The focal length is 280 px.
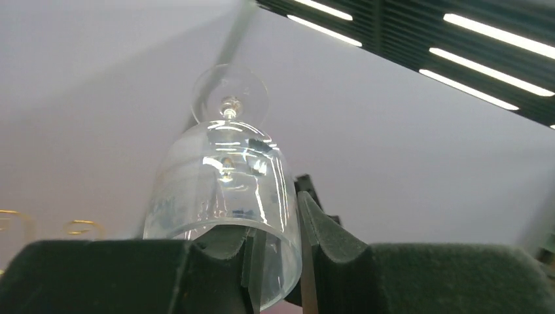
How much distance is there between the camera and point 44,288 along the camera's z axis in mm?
30

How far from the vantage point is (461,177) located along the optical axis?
0.743 meters

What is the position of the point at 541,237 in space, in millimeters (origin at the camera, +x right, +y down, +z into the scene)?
(634, 191, 684)

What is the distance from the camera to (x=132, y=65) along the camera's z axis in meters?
0.672

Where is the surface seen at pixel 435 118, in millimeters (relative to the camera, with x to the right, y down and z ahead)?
(418, -113, 766)

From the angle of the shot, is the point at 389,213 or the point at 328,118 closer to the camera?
the point at 389,213

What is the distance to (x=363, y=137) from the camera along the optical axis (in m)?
0.829

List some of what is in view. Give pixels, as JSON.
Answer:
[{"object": "bowl", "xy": [222, 183]}]

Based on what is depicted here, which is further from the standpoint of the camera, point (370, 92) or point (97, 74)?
point (370, 92)

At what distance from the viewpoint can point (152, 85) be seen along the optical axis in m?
0.750

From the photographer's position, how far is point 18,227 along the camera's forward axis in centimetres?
64.2

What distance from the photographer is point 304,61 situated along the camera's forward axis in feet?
2.934

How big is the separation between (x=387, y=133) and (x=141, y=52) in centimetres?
68.0

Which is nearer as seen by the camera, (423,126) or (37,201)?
(37,201)

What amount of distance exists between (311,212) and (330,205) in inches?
30.14

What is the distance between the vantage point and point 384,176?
80.6cm

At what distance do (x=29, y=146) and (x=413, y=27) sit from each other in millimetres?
1048

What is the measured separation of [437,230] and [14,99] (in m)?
0.992
